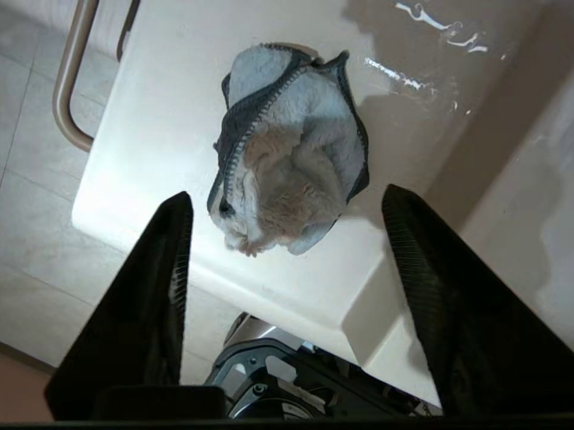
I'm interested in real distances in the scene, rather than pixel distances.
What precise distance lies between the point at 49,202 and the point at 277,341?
110.3 centimetres

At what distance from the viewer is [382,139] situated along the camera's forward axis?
257 mm

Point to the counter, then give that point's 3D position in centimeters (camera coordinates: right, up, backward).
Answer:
(156, 119), at (-8.7, 6.4, -25.3)

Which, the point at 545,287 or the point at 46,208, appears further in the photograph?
the point at 46,208

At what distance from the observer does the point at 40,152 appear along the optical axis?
1.111 m

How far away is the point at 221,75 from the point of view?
25.0 centimetres

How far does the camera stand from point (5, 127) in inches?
43.10

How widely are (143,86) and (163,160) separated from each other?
4.9 cm

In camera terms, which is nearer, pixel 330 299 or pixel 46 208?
pixel 330 299

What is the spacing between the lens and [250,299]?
0.913 ft

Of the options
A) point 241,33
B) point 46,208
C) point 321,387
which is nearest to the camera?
point 241,33

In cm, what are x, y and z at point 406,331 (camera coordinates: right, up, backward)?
(6.7, -6.6, -22.3)

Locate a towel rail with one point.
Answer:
(64, 86)

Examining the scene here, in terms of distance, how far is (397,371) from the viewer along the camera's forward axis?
228mm

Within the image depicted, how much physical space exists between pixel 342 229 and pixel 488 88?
0.122m

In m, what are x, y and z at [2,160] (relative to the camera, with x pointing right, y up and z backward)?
(-0.876, 0.169, -1.120)

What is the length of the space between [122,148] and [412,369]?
230 mm

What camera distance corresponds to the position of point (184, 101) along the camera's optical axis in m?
0.251

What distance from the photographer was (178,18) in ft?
0.788
